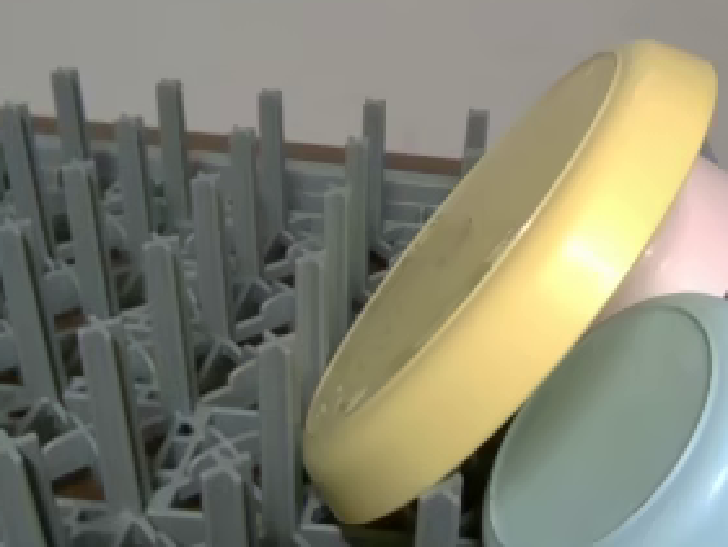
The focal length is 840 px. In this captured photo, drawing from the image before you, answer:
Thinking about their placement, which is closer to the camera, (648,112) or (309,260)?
(648,112)

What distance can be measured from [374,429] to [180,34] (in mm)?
455

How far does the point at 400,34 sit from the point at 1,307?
0.309m

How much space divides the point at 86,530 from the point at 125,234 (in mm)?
179

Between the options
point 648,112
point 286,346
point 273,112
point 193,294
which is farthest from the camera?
point 273,112

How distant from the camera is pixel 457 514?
204mm

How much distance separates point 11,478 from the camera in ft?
0.712

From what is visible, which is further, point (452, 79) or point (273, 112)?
point (452, 79)

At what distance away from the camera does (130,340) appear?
37.0cm

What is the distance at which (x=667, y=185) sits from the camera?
0.190 m

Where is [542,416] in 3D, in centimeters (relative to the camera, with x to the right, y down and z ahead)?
(5.3, 4.2, 24.5)

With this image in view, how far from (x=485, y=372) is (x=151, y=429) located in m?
0.185

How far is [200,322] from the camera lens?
38.8 centimetres

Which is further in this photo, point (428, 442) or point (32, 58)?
point (32, 58)

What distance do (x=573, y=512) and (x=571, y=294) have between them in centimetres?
6.0

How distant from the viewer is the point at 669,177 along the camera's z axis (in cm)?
19.1

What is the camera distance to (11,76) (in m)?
0.639

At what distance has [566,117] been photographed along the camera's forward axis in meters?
0.240

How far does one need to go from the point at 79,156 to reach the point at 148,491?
23.9cm

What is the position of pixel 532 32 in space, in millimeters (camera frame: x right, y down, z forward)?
(113, -161, 558)

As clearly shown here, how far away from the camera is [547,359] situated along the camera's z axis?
0.614 feet

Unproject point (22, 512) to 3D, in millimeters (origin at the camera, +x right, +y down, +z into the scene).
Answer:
(-85, 60, 222)

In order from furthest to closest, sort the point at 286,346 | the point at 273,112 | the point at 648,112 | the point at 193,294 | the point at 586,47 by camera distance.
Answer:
the point at 586,47
the point at 273,112
the point at 193,294
the point at 286,346
the point at 648,112
